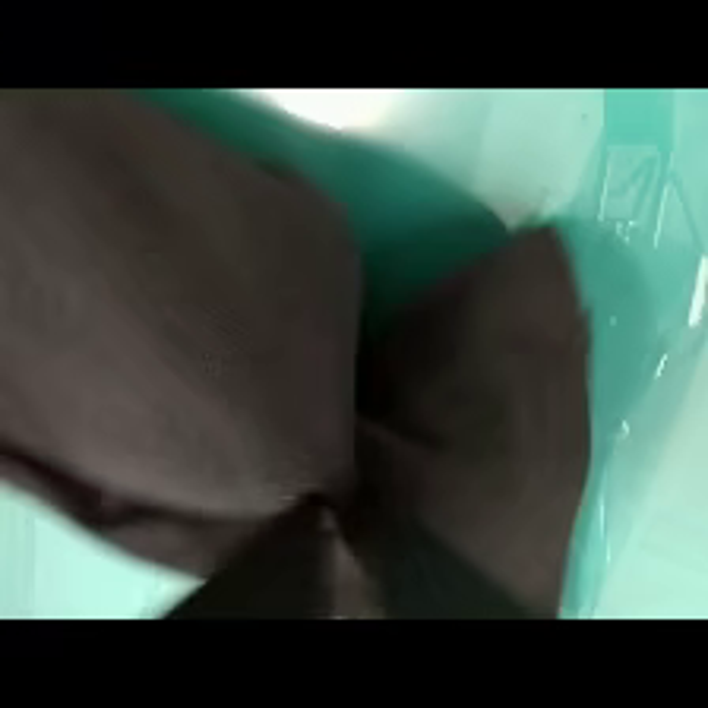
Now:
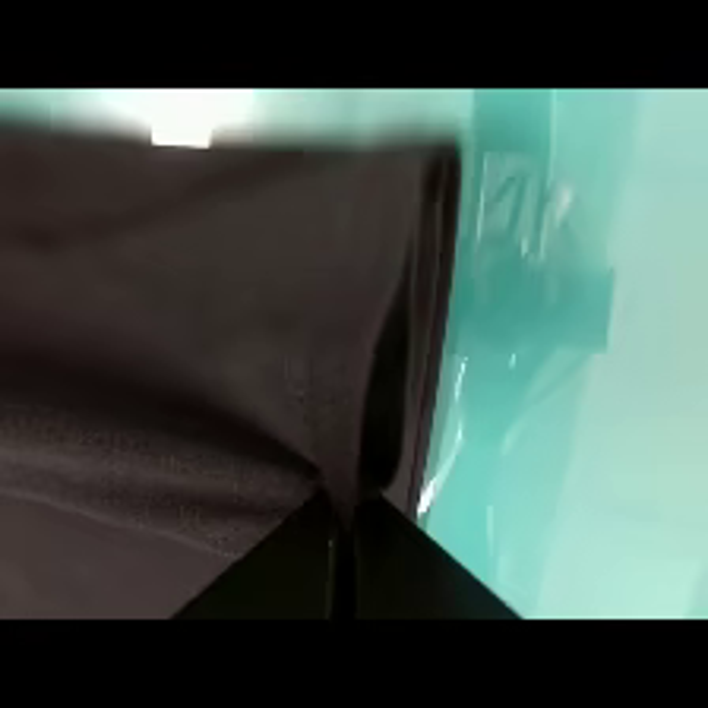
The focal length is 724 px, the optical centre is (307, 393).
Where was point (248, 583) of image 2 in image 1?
on the gripper
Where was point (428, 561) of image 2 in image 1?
on the gripper
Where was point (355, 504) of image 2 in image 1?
on the gripper
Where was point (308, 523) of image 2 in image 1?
on the gripper
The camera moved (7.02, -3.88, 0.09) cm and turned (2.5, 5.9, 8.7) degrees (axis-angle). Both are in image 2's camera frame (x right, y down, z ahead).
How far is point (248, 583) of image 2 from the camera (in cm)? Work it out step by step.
Match in image 1: it moves with the camera, so can't triangulate
Depth by eye ≈ 11.5 cm
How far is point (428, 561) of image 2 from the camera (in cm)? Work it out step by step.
Match in image 1: it moves with the camera, so can't triangulate
Depth by eye ≈ 12.4 cm
